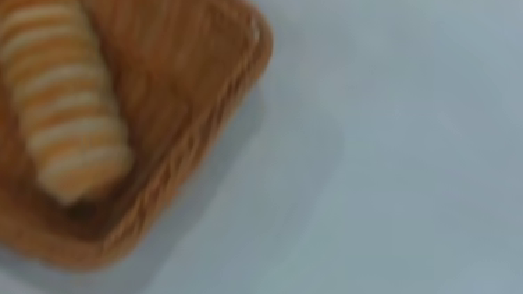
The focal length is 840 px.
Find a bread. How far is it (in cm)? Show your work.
Location: (56, 75)
Edge pixels: (15, 108), (108, 76)
Apparent size = sqrt((108 - 15)^2 + (108 - 76)^2) = 98 px
True size ≈ 6.0 cm
Distance from the camera = focal length * true size / apparent size = 840 * 6.0 / 98 = 51.4 cm
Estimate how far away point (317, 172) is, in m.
0.576
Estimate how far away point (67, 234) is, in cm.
52.9
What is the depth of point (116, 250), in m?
0.452
